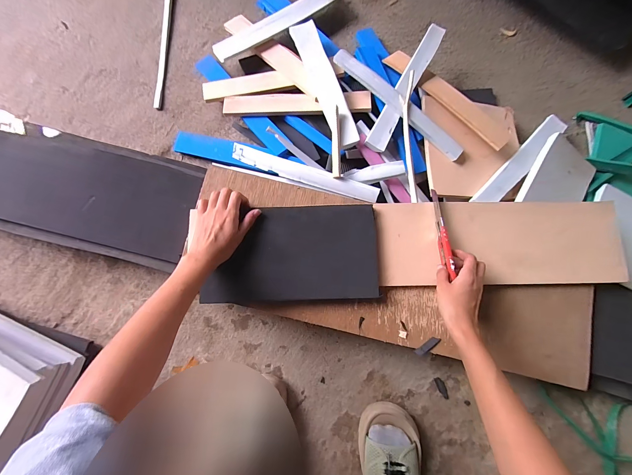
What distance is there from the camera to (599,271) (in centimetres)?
44.4

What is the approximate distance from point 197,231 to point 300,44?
42.1 centimetres

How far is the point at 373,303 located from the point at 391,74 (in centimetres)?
44.1

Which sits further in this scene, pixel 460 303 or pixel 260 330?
pixel 260 330

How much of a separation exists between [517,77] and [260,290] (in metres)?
0.715

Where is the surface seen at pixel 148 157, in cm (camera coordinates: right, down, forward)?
(-31.0, -14.7, 50.7)

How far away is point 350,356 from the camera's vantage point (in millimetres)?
515

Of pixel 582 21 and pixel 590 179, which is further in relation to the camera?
pixel 582 21

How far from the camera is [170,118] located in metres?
0.568

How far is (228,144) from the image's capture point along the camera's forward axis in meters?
0.537

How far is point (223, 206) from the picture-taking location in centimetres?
42.6

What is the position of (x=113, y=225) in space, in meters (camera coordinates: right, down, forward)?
(-0.354, -0.020, 0.480)

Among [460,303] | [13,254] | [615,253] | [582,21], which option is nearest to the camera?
[460,303]

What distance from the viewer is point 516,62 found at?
0.617m

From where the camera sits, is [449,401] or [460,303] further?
[449,401]

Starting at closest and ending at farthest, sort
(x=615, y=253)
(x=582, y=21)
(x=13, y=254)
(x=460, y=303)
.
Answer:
(x=460, y=303) → (x=615, y=253) → (x=13, y=254) → (x=582, y=21)

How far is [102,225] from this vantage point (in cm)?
48.0

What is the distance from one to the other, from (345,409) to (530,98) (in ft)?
2.460

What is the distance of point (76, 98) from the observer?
57.0 centimetres

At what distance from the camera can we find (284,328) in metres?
0.518

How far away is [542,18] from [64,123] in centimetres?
107.1

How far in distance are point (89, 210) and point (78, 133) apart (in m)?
0.203

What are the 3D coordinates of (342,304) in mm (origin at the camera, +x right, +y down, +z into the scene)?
(45, 113, 465)
